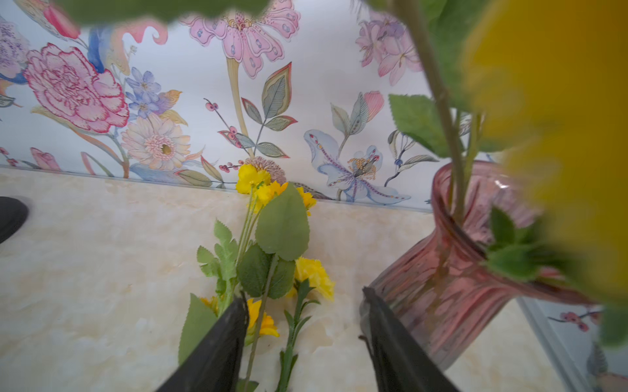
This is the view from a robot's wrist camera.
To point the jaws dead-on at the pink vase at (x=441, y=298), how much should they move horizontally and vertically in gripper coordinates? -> Right: 11.1 cm, then down: 7.1 cm
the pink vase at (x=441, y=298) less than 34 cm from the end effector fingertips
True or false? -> True
